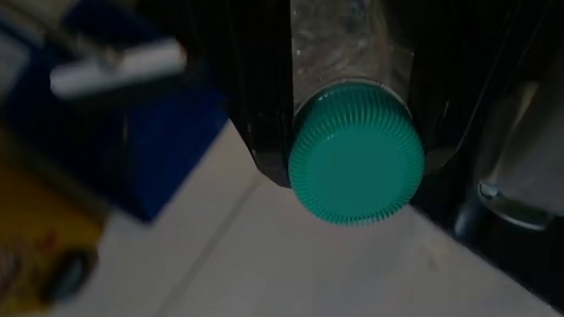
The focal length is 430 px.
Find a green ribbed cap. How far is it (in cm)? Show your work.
Position in the image: (358, 161)
Opposite edges: (356, 83), (356, 223)
Apparent size = 223 − 83 = 140 px
Real size ≈ 2.9 cm
Depth = focal length × real size ÷ apparent size = 430 × 2.9 ÷ 140 = 8.9 cm
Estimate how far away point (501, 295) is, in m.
0.455
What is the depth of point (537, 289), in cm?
44.9
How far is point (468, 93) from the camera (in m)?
0.071
